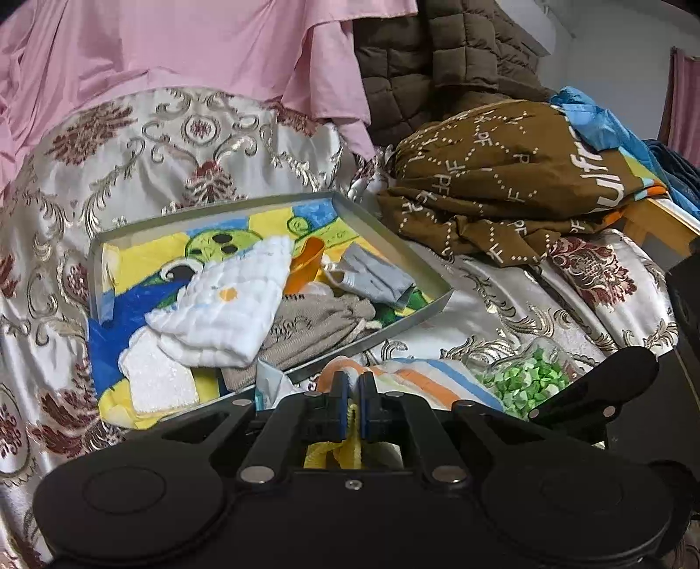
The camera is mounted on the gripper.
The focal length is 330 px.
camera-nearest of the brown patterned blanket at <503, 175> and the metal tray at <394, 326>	metal tray
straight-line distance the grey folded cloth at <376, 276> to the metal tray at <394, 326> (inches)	2.3
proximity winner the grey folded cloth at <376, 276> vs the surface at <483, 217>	grey folded cloth at <376, 276>
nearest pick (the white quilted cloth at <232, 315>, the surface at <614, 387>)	surface at <614, 387>
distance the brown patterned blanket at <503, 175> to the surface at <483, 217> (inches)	2.8
